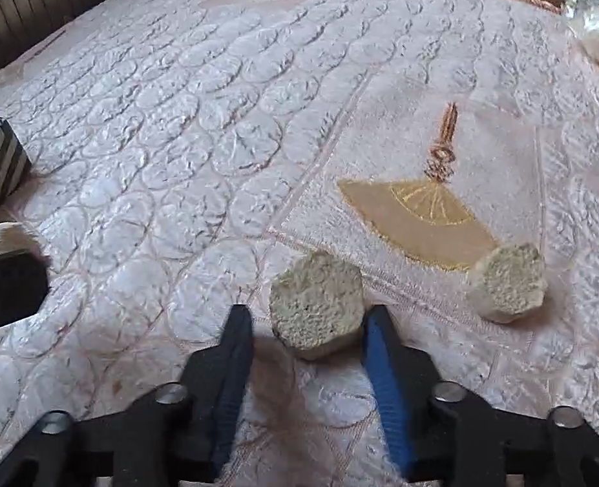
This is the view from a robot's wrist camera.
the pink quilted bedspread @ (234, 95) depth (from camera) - 21 cm
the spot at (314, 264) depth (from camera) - 12 cm
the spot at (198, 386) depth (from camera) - 8 cm
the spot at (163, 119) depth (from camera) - 20 cm
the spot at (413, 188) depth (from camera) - 16 cm
